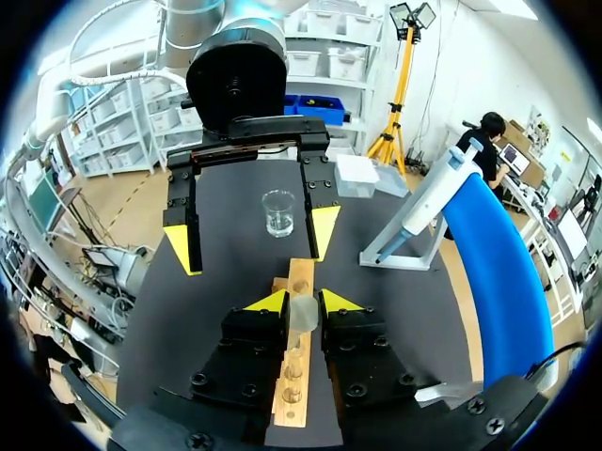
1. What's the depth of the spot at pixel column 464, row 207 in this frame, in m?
Maybe 0.170 m.
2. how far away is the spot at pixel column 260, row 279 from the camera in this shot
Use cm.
35.6 cm.
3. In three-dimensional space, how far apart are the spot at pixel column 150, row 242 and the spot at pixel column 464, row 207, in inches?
Around 72.6 in, point to point.
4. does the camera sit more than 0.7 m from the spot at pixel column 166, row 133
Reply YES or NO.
YES
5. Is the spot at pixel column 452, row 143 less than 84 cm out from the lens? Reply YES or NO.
NO
